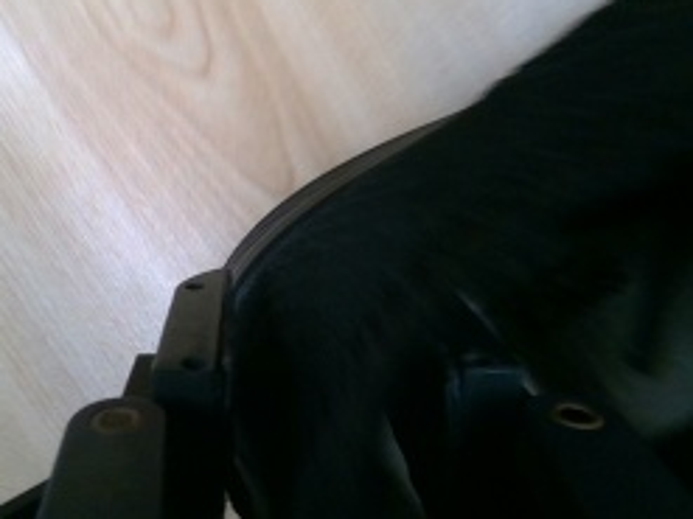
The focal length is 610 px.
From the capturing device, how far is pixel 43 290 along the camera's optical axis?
0.509 feet

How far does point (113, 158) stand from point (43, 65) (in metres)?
0.030

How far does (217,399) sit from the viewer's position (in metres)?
0.073

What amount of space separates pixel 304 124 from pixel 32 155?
72 mm

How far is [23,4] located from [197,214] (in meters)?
0.071

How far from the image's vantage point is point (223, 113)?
15.3 centimetres

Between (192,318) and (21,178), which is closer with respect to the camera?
(192,318)

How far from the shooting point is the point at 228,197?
0.508ft

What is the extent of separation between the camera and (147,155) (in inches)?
6.03

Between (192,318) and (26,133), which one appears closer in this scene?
(192,318)

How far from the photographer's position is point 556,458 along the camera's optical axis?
67mm

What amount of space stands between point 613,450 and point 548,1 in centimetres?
11.8

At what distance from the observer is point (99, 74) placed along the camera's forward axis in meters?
0.151

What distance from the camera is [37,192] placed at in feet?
0.501

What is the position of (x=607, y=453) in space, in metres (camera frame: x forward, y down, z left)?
(0.068, 0.020, -0.027)

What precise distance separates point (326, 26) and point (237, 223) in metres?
0.053

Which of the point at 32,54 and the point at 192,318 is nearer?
the point at 192,318

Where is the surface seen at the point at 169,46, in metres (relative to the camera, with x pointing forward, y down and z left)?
(0.151, -0.054, 0.045)

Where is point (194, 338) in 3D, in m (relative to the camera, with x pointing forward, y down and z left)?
(0.081, 0.011, 0.021)

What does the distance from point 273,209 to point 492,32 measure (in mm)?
67

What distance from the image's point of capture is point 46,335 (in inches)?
6.15
